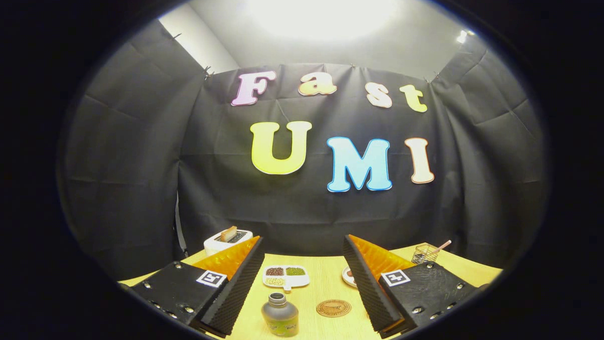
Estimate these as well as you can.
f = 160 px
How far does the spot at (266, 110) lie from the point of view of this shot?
80.9 cm
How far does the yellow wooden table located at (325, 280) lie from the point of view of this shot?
37.3 cm
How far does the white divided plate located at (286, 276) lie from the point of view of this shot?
38.6 cm
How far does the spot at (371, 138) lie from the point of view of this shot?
75.5 cm
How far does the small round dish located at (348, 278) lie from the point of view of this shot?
36.4 cm
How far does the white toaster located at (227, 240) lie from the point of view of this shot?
43.4 cm
